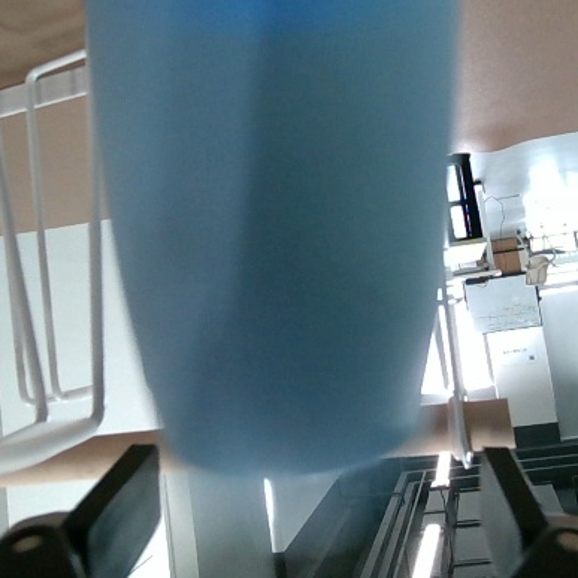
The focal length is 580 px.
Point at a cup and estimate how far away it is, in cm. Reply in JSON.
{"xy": [271, 176], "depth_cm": 13.0}
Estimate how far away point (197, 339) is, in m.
0.132
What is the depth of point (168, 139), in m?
0.131
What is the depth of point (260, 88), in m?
0.129
